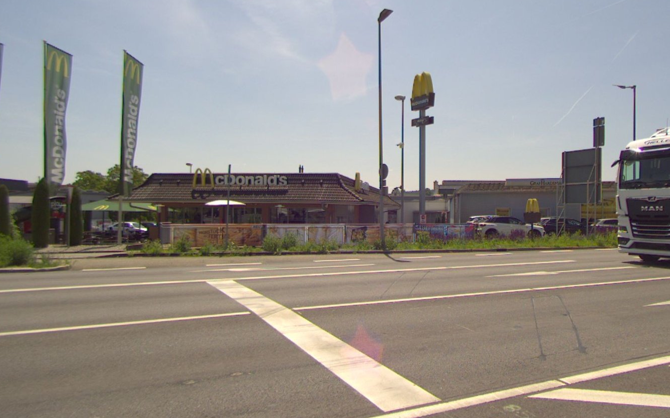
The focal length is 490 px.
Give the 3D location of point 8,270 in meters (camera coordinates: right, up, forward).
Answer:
(-7.92, -1.43, 12.73)

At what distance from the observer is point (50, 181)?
947 inches

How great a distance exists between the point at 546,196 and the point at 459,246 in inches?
926

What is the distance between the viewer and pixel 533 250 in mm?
18768

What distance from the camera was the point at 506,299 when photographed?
7.97 meters

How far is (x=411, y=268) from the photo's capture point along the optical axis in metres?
13.1

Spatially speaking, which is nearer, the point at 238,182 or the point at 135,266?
the point at 135,266

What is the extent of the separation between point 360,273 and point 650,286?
6165 mm

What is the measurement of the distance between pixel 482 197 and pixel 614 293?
32416 mm

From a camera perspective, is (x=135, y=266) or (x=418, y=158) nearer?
(x=135, y=266)

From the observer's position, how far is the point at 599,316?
6699 millimetres

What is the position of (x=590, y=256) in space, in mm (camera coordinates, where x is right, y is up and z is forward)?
(8421, -1506, 15687)

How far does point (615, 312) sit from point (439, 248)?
11773 millimetres

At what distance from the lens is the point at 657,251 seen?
1283cm

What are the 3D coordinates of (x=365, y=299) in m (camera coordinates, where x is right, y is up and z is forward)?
(0.51, -1.42, 8.09)

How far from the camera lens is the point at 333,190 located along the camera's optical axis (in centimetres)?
3073

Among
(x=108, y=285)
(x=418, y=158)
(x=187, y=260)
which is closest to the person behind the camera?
(x=108, y=285)

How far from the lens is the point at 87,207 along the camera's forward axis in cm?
3746

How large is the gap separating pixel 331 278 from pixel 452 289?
2.94 m

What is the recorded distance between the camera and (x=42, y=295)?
905 cm

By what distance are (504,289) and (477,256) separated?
7654mm

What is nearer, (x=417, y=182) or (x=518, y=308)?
(x=518, y=308)

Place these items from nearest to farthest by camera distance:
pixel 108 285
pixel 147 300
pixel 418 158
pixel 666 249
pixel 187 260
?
pixel 147 300
pixel 108 285
pixel 666 249
pixel 187 260
pixel 418 158
